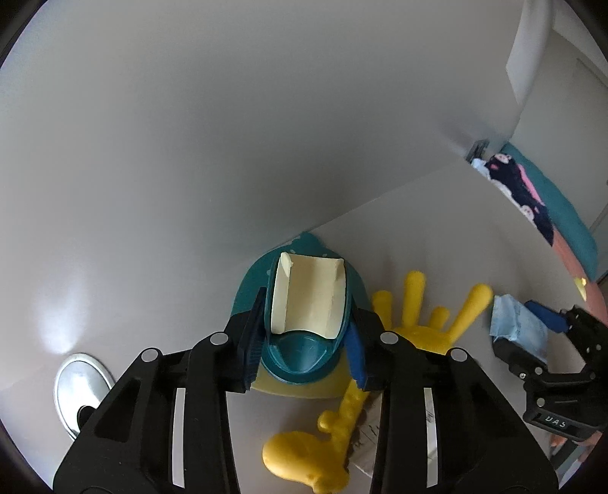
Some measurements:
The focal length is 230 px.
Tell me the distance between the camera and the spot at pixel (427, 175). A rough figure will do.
279 mm.
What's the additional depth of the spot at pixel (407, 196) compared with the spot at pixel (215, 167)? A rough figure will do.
141 mm.
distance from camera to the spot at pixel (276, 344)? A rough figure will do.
95 mm.
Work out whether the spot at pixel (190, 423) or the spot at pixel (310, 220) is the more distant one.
The spot at pixel (310, 220).
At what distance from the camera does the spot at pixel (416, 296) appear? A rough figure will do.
133 mm.
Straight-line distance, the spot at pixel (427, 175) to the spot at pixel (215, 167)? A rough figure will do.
281 mm.
